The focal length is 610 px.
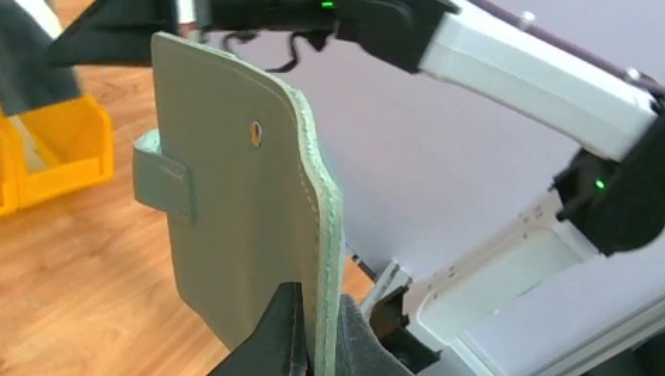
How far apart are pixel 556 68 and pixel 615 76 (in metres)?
0.07

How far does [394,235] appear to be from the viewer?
96.8 cm

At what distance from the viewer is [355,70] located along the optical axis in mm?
905

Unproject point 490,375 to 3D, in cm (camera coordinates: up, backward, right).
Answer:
(-29.8, -94.7, 25.1)

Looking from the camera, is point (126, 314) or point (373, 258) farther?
point (373, 258)

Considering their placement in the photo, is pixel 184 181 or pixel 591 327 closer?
pixel 184 181

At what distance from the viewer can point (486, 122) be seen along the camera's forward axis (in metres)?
0.86

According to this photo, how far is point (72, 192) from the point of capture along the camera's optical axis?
0.63m

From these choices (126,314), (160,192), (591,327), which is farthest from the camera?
(591,327)

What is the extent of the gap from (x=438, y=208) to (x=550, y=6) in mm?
320

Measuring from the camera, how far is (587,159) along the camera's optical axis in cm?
52.9

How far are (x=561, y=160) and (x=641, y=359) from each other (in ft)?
7.07

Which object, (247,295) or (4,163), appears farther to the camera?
(4,163)

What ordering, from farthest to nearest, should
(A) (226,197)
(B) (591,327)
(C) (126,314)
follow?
(B) (591,327) → (C) (126,314) → (A) (226,197)

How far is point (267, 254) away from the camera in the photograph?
15.6 cm

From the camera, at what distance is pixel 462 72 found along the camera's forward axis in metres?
0.45

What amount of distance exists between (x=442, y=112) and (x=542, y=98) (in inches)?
16.46

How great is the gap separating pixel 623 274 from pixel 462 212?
239 millimetres

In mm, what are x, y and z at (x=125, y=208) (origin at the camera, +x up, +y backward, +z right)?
(-23, -669, -229)

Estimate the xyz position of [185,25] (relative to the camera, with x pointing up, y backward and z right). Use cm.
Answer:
(10.8, -41.0, -9.8)

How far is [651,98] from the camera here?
18.67 inches

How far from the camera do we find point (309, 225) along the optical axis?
118mm

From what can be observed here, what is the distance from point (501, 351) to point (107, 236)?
631 mm
